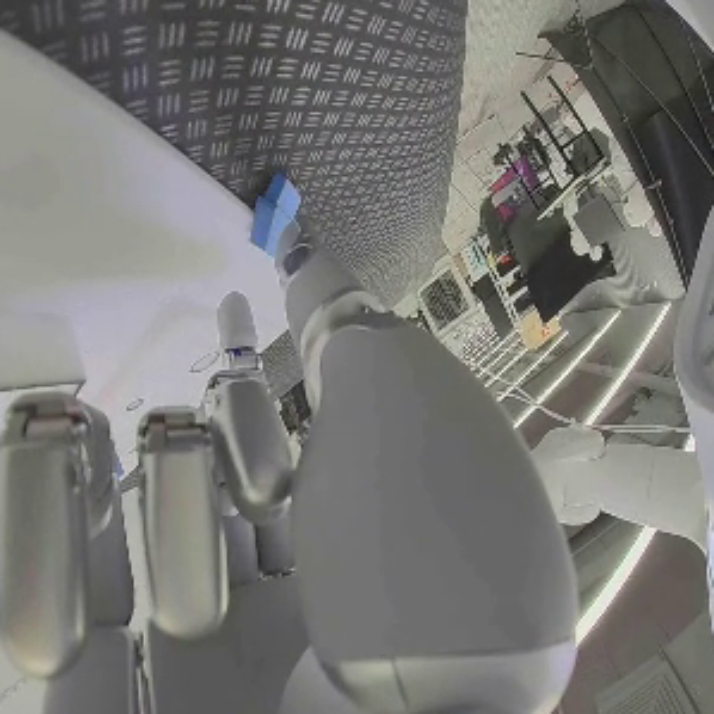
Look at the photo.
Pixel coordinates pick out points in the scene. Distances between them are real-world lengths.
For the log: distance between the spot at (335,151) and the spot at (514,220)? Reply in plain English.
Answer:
My estimate is 255.2 cm.
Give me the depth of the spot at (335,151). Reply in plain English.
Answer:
Approximately 13.9 cm.
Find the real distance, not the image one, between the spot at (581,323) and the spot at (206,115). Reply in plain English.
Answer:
Looks like 421.0 cm.
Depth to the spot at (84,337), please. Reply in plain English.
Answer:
That's 10.6 cm.
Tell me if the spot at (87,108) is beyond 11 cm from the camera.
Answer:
No.
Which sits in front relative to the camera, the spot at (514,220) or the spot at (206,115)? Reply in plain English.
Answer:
I'd say the spot at (206,115).
